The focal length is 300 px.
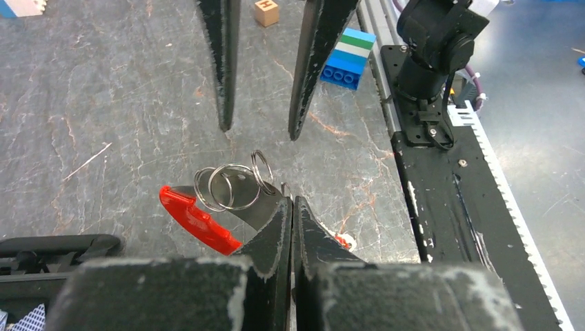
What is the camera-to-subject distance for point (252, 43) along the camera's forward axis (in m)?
0.497

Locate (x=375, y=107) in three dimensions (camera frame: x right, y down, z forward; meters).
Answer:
(0.114, -0.085, 0.433)

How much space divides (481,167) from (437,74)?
13.3 centimetres

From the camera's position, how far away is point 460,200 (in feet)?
1.179

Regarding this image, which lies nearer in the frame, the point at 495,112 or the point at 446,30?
the point at 446,30

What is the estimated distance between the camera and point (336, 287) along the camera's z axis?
0.105 ft

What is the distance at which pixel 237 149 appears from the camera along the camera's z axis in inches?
15.19

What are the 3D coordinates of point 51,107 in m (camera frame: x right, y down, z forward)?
(-0.341, -0.081, 0.410)

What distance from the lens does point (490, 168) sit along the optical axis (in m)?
0.384

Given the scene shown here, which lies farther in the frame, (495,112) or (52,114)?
(495,112)

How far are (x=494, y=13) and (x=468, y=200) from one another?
430 millimetres

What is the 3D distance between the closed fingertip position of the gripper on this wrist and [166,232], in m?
0.233

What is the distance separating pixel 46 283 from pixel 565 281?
1.626 ft

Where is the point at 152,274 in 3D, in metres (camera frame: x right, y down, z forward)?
(-0.016, 0.012, 0.033)

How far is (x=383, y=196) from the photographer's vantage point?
0.361 metres

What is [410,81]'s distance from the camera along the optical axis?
1.334 feet

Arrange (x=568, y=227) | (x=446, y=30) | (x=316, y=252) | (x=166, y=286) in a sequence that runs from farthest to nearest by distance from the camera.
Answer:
(x=568, y=227), (x=446, y=30), (x=316, y=252), (x=166, y=286)

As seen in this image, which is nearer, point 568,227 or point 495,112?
point 568,227

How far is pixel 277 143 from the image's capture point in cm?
39.4

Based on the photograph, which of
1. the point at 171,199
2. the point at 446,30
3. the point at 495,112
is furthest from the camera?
the point at 495,112

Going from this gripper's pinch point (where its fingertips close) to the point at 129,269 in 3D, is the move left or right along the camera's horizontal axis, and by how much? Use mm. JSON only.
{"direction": "left", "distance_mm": 17}

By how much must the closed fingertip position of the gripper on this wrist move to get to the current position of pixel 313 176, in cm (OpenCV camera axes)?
(2.2, -0.7, 22.1)

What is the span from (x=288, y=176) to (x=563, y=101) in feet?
1.444

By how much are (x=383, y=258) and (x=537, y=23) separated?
0.562 metres

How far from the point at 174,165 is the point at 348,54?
0.293 m

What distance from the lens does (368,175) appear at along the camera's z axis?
37.4cm

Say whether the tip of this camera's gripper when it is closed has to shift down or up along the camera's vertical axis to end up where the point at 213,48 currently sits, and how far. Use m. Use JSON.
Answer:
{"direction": "up", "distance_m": 0.067}
